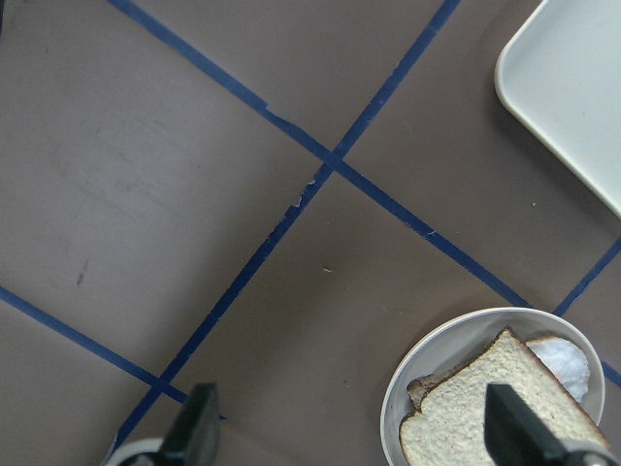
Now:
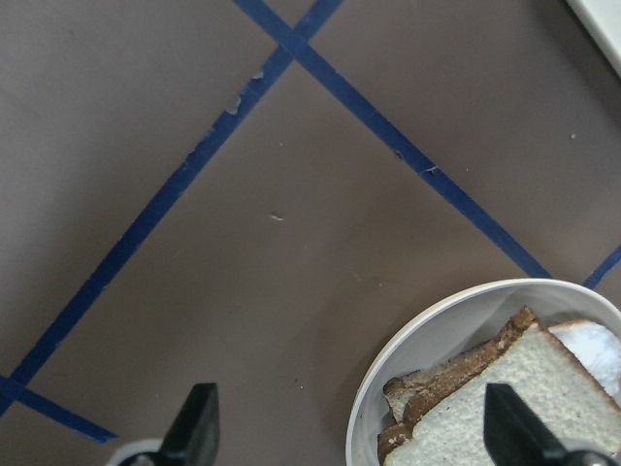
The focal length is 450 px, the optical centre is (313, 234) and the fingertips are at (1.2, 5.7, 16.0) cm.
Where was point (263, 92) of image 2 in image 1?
[315, 192]
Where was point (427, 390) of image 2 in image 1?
[436, 385]
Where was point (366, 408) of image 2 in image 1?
[395, 401]
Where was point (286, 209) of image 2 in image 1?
[333, 264]
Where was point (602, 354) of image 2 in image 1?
[569, 362]
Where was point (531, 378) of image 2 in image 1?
[509, 375]
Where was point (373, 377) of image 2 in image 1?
[397, 376]
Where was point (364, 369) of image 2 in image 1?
[392, 372]
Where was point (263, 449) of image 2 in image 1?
[323, 431]
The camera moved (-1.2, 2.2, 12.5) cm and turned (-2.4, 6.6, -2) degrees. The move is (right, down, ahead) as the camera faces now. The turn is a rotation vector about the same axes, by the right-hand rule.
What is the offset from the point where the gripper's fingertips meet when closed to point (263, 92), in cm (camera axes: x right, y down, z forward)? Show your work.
Same point in image 1: (315, 192)
Lens distortion: small
Without the rotation = (315, 192) rotated by (2.4, -6.6, 2) degrees = (265, 172)
Shift in y = 172 - 92 = 80 px
Pixels from centre = 172 - 234 = -62 px
Depth = (focal length · move down - pixels from centre · move ahead) / shift = (450 · 2.2 - (-62) · 12.5) / 80 = (990 - (-775)) / 80 = 1765 / 80 = 22.1 cm
Right of the camera = (x - centre x) · depth / focal length = (263 - 313) · 22.1 / 450 = -2.5 cm
Down from the camera = (y - centre y) · depth / focal length = (92 - 234) · 22.1 / 450 = -7.0 cm
Offset = (right, down, depth) - fingertips = (-2.5, -7.0, 22.1) - (1.2, 5.7, 16.0) = (-3.7, -12.7, 6.1) cm
If I closed now, would that point be between the fingertips? no
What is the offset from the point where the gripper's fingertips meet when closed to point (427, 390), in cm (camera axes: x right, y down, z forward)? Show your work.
Same point in image 1: (436, 385)
Lens distortion: small
Without the rotation = (436, 385) rotated by (2.4, -6.6, 2) degrees = (376, 364)
Shift in x = 376 - 427 = -51 px
Pixels from centre = 376 - 313 = 63 px
Depth = (focal length · move right - pixels from centre · move ahead) / shift = (450 · (-1.2) - 63 · 12.5) / (-51) = (-540 - 787.5) / (-51) = -1327.5 / (-51) = 26.0 cm
Right of the camera = (x - centre x) · depth / focal length = (427 - 313) · 26.0 / 450 = 6.6 cm
Down from the camera = (y - centre y) · depth / focal length = (390 - 234) · 26.0 / 450 = 9.0 cm
Offset = (right, down, depth) - fingertips = (6.6, 9.0, 26.0) - (1.2, 5.7, 16.0) = (5.4, 3.3, 10.0) cm
If I closed now, would that point be between the fingertips? no
